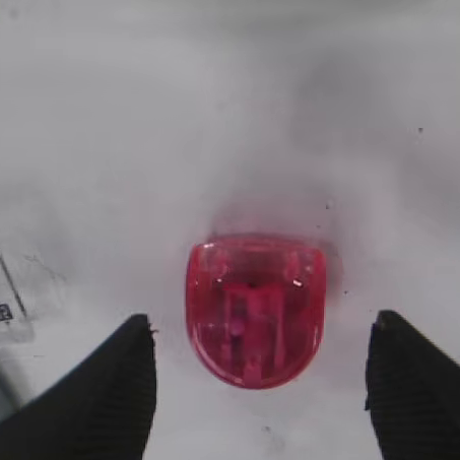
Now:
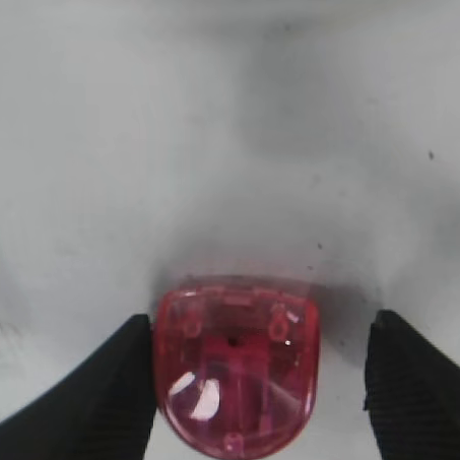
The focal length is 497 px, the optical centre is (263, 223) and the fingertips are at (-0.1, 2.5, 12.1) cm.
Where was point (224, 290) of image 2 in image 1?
[245, 242]
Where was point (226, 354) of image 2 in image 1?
[247, 294]
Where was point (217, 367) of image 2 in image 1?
[239, 305]
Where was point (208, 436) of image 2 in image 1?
[231, 365]
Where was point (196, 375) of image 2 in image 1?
[221, 310]
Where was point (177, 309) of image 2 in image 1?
[204, 255]
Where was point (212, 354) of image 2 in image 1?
[235, 294]
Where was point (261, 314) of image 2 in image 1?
[277, 260]
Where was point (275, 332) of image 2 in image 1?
[289, 275]
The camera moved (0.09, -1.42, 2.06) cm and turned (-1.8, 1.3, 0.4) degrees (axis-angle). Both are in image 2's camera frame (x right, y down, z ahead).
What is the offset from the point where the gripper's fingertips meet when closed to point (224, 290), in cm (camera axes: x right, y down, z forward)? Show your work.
Match in image 1: (245, 242)
Lens distortion: small
With the camera's turn undone = (245, 242) rotated by (1.8, -1.3, -0.4) degrees = (234, 227)
Disparity in y = 227 − 290 = -63 px
Pixels from centre = 227 − 223 = 4 px
Depth = (focal length × move down − pixels from centre × move ahead) ÷ disparity = (497 × (-1.42) − 4 × 2.06) ÷ (-63) = (-705.74 − 8.24) ÷ (-63) = -713.98 ÷ (-63) = 11.3 cm
Right of the camera = (x − centre x) × depth ÷ focal length = (224 − 263) × 11.3 ÷ 497 = -0.9 cm
Down from the camera = (y − centre y) × depth ÷ focal length = (290 − 223) × 11.3 ÷ 497 = 1.5 cm
Offset = (right, down, depth) − fingertips = (-0.9, 1.5, 11.3) − (-0.1, 2.5, 12.1) = (-0.8, -1.0, -0.8) cm
If I closed now, would that point be between the fingertips? maybe
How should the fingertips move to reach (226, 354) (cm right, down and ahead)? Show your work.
Match in image 1: (247, 294)
Lens distortion: small
With the camera's turn undone = (247, 294) rotated by (1.8, -1.3, -0.4) degrees = (236, 278)
Disparity in y = 278 − 354 = -76 px
Pixels from centre = 278 − 223 = 55 px
Depth = (focal length × move down − pixels from centre × move ahead) ÷ disparity = (497 × (-1.42) − 55 × 2.06) ÷ (-76) = (-705.74 − 113.3) ÷ (-76) = -819.04 ÷ (-76) = 10.8 cm
Right of the camera = (x − centre x) × depth ÷ focal length = (226 − 263) × 10.8 ÷ 497 = -0.8 cm
Down from the camera = (y − centre y) × depth ÷ focal length = (354 − 223) × 10.8 ÷ 497 = 2.8 cm
Offset = (right, down, depth) − fingertips = (-0.8, 2.8, 10.8) − (-0.1, 2.5, 12.1) = (-0.7, 0.3, -1.3) cm
If I closed now, would that point be between the fingertips? yes
